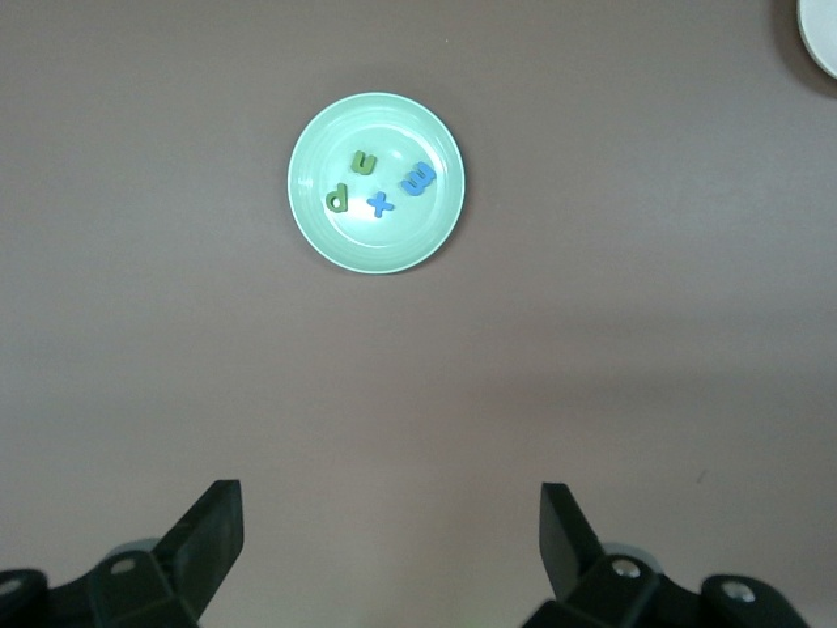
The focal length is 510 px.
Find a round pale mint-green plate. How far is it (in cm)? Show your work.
Pixel: (396, 131)
Endpoints: (376, 93), (376, 272)
Size in the image = 272 - 93 = 179 px
True size: about 19.8 cm
Depth = focal length * true size / size in the image = 510 * 19.8 / 179 = 56.4 cm
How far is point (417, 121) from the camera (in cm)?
56.9
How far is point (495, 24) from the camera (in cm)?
56.5
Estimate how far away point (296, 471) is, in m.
0.637
